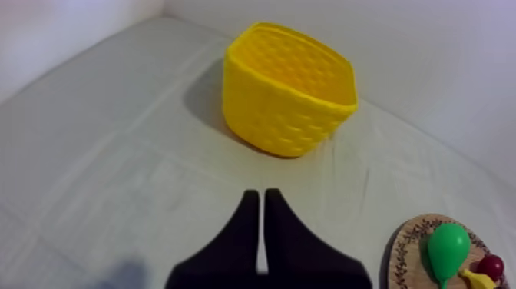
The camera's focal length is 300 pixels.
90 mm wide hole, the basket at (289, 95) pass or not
No.

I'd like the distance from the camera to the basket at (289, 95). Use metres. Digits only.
0.358

